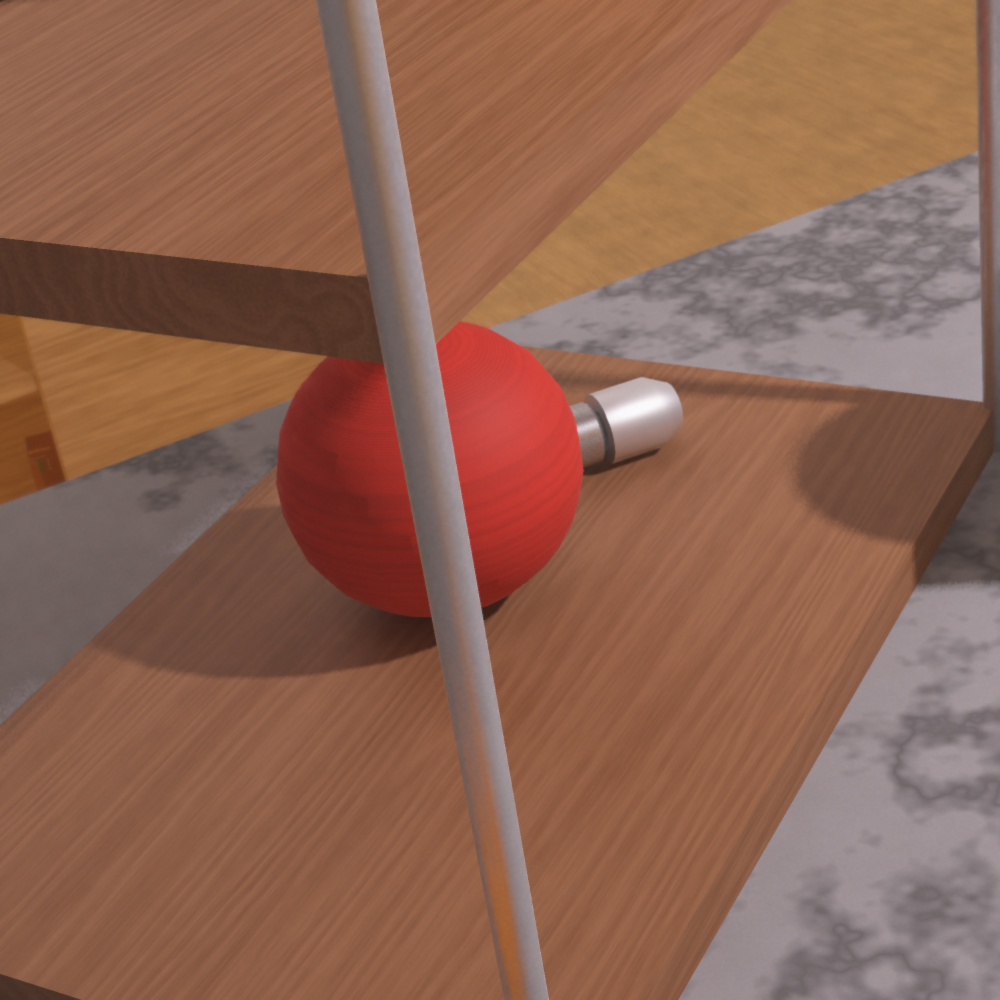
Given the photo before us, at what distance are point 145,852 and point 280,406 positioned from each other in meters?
0.244

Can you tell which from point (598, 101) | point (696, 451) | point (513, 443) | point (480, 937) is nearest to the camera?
point (598, 101)

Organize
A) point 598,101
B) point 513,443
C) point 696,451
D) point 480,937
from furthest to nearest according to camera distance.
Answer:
point 696,451
point 513,443
point 480,937
point 598,101

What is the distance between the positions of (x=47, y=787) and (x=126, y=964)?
0.241 ft

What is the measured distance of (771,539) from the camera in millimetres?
577

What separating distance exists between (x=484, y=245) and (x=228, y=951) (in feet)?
0.671

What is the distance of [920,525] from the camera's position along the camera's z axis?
573mm

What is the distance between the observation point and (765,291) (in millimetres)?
737

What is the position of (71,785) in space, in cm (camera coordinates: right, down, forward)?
(-10.8, 7.2, 52.6)

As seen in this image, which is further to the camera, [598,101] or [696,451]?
[696,451]

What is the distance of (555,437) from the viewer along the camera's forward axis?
0.538m

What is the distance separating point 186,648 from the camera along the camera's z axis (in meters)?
0.571

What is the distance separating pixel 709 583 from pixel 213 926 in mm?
168

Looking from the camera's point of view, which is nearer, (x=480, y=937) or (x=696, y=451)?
(x=480, y=937)

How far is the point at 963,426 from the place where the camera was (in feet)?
2.012

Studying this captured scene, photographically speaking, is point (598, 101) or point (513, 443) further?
point (513, 443)

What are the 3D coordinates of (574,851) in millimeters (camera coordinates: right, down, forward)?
(17, 81, 479)

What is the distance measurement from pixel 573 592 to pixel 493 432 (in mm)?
64

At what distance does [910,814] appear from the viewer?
49.6cm

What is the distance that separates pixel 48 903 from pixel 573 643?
15.0cm

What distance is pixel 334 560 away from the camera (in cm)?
53.8

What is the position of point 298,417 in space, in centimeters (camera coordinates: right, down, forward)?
(-5.2, -2.1, 54.1)

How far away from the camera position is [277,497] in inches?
24.92
